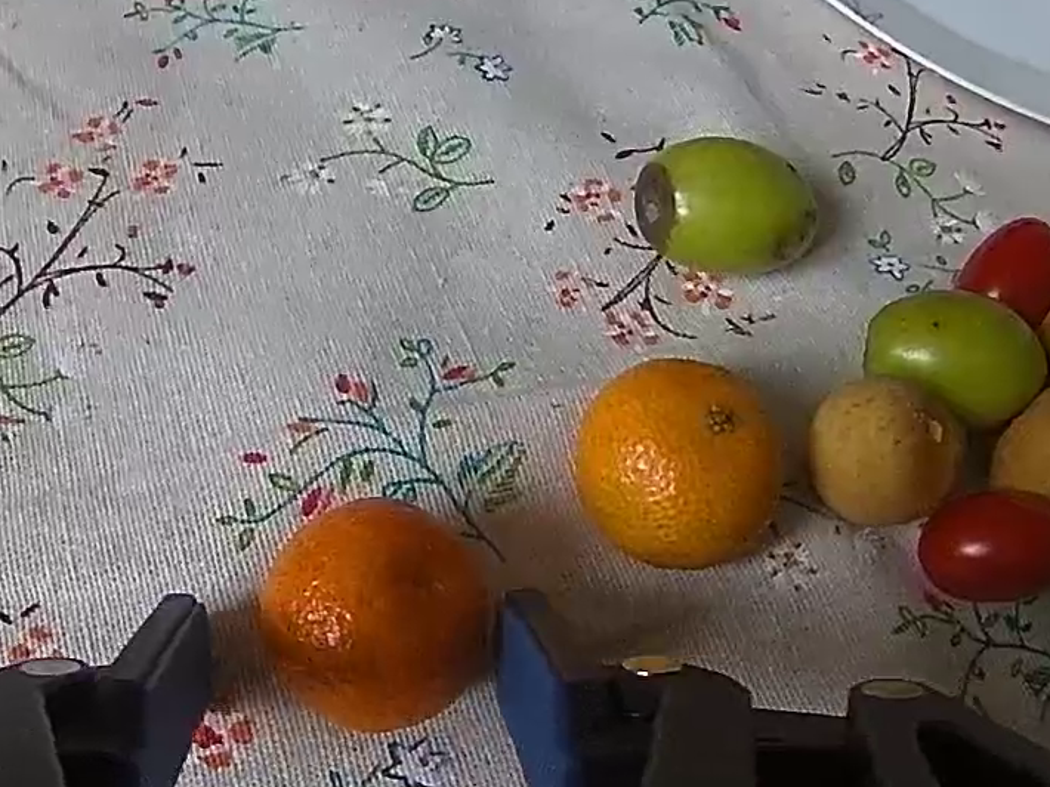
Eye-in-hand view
Input: Measured against the cherry tomato at pixel column 994, row 545, does the tangerine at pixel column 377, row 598 sit left or right in the frame?
Output: Left
Input: From this view, does the tangerine appear narrower than 6.7 centimetres? Answer yes or no.
Output: Yes
